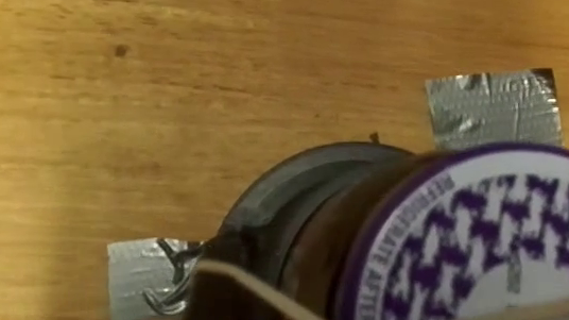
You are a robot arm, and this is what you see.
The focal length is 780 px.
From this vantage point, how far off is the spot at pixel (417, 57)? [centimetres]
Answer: Looks like 27.6 cm.
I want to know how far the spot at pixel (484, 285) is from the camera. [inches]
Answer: Depth: 5.3 in.
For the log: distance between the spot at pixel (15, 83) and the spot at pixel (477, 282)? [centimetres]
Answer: My estimate is 18.0 cm.
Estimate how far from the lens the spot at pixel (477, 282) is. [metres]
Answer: The spot at pixel (477, 282) sits about 0.135 m away.
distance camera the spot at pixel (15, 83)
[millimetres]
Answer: Depth: 259 mm.
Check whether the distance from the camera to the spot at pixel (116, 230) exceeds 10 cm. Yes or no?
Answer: yes
